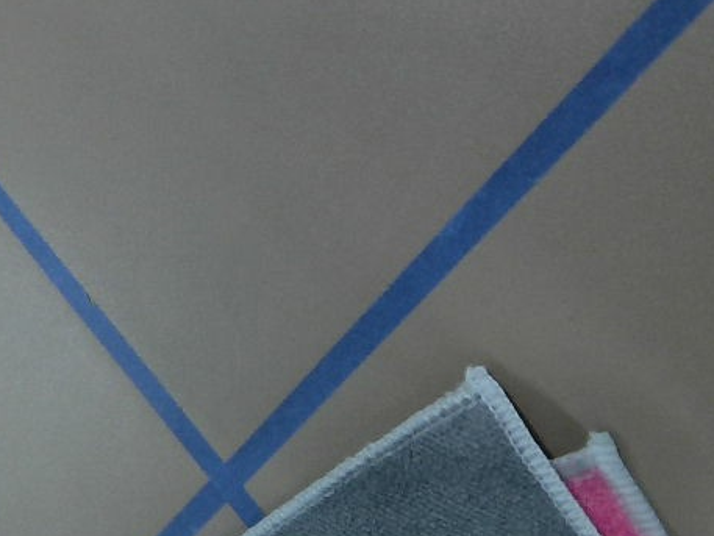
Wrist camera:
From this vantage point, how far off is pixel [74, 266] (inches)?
10.8

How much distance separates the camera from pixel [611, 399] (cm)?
19.1

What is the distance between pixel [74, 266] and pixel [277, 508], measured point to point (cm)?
11.8

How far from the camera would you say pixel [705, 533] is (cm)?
18.6

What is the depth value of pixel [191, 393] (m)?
0.257

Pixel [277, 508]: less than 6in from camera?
No

